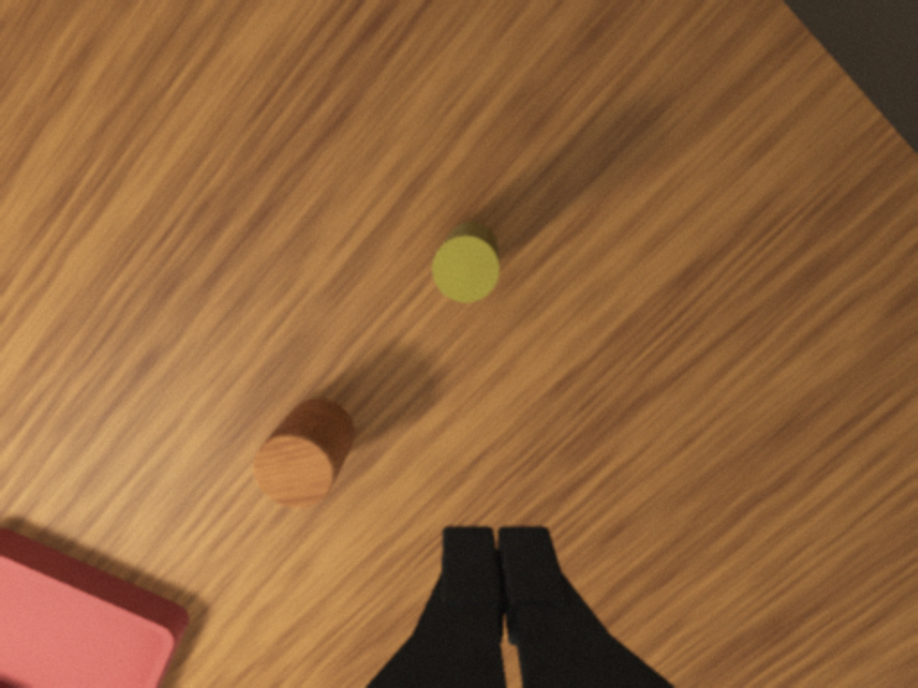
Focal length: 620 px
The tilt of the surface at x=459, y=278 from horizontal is 0 deg.
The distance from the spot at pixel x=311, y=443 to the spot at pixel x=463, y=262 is 128 mm.
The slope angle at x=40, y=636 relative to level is 0 deg.
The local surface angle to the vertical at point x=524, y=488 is 90 deg.
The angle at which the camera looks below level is 74 deg.
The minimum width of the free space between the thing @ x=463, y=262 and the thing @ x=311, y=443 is 108 mm.
